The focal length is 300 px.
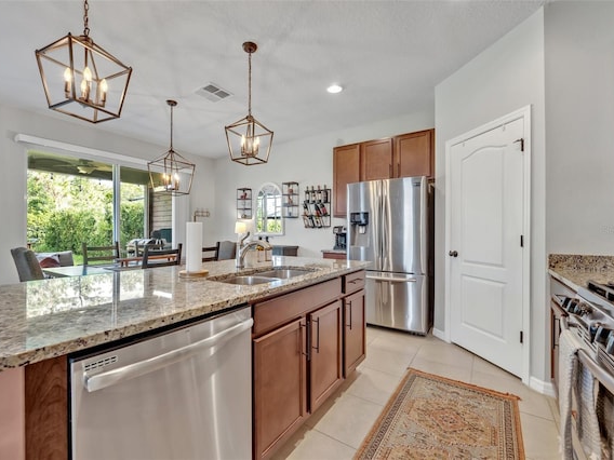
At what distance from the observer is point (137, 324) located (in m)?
0.89

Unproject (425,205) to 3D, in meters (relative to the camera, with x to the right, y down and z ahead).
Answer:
(1.26, -0.26, 3.31)

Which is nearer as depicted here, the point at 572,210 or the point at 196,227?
the point at 196,227

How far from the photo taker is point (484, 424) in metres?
1.87

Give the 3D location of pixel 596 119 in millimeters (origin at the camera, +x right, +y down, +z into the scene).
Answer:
(1977, -760, 2158)

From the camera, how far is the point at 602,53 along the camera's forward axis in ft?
7.02

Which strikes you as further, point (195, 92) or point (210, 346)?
point (195, 92)

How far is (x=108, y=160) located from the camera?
4.83 m

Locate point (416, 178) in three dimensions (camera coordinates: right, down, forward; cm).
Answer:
(119, -56, 335)

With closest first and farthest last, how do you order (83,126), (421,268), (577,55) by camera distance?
(577,55) → (421,268) → (83,126)

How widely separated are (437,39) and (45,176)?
522 cm

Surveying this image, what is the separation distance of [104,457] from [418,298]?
3098 millimetres

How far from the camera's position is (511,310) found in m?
2.53

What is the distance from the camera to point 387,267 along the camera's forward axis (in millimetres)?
3545

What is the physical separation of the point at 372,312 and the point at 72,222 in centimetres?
463

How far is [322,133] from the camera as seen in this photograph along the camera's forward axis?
16.5ft

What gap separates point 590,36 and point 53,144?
19.2ft

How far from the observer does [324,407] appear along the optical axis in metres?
2.03

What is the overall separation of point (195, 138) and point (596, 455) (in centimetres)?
560

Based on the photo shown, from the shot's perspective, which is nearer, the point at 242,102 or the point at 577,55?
the point at 577,55

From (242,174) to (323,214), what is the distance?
2162mm

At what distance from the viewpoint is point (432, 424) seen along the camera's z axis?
187cm

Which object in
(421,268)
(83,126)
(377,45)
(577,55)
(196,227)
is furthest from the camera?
(83,126)
